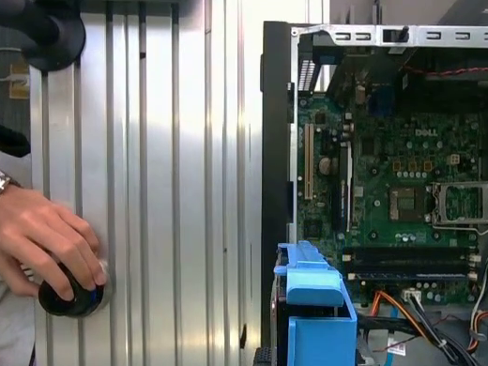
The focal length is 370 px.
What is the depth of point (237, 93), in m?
0.453
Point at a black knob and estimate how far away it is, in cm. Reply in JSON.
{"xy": [85, 302], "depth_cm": 41.6}
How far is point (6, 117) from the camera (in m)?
1.291
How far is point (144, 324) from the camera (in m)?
0.458
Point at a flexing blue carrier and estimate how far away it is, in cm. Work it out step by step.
Location: (321, 362)
Edges: (288, 326), (355, 320)
Span in the image = sqrt((355 - 288)^2 + (326 - 320)^2) = 67 px
Physical span ≈ 2.0 cm
Distance = focal length * physical span / span in the image = 370 * 2.0 / 67 = 11.0 cm
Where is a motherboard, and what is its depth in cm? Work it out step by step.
Location: (389, 191)
Edges: (387, 290), (392, 116)
Span in the image = sqrt((392 - 387)^2 + (290 - 116)^2) = 174 px
Physical span ≈ 20.1 cm
Distance = focal length * physical span / span in the image = 370 * 20.1 / 174 = 42.7 cm
